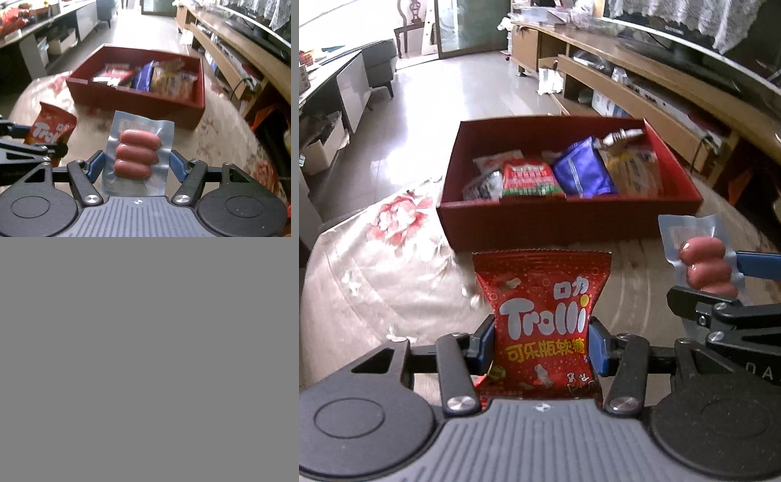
Q1. How far away from the viewer does the dark counter near column 26, row 31 sit? Measure in inches. A rough figure will do. Return JSON.
A1. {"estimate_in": 18}

Q2. does the spot at column 111, row 110 exceed 6 inches in distance from the camera
Return JSON.
A2. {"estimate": true}

Q3. am i right that the spot at column 185, row 127 is further from camera than the spot at column 267, row 135
Return JSON.
A3. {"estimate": false}

Q4. Tell me which of the spot at column 145, row 115 and the spot at column 222, row 171 is more distant from the lens. Return JSON.
A4. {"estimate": "spot at column 145, row 115"}

Q5. Can you tell how far the spot at column 106, row 67 is from the camera? Measure in inches. A rough figure will do. Return JSON.
A5. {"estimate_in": 16}

Q6. distance camera the spot at column 71, row 153
Measure in inches. A rough figure will do. Return JSON.
A6. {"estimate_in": 10}

